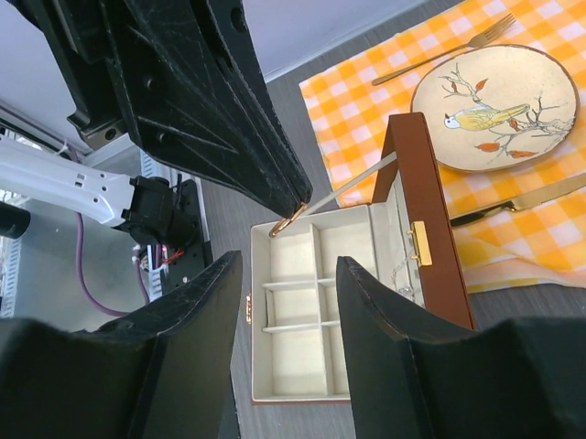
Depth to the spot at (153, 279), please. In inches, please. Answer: 24.1
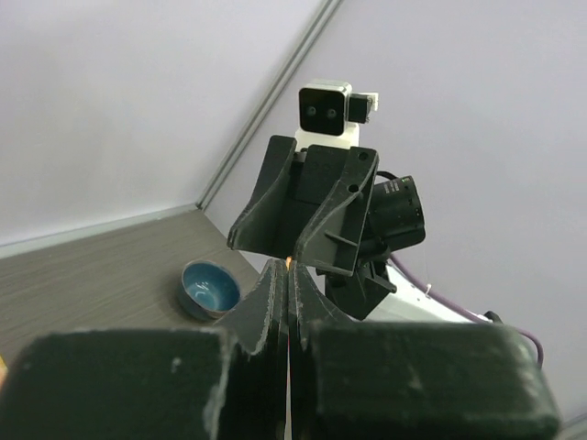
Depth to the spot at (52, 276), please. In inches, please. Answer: 25.4
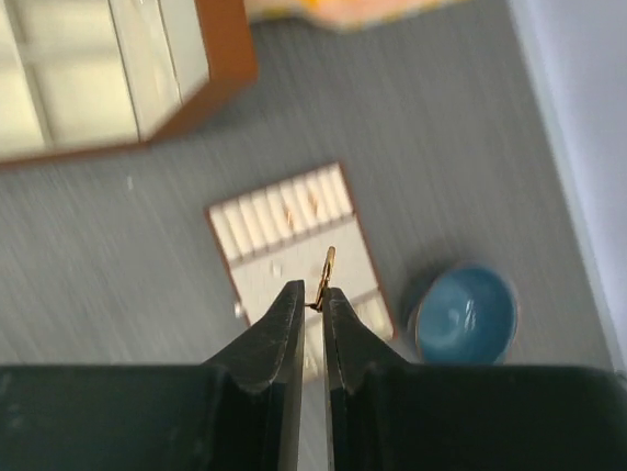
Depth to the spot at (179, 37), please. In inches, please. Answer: 12.1
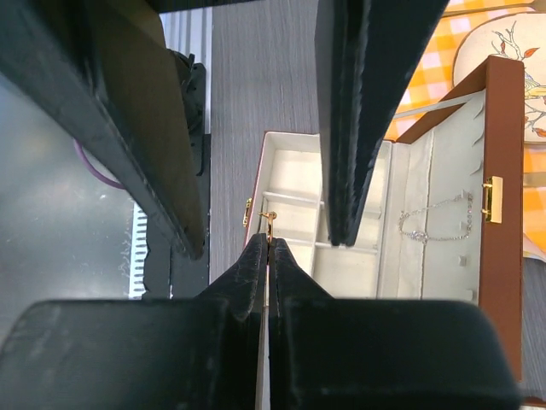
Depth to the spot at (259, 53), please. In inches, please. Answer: 21.9
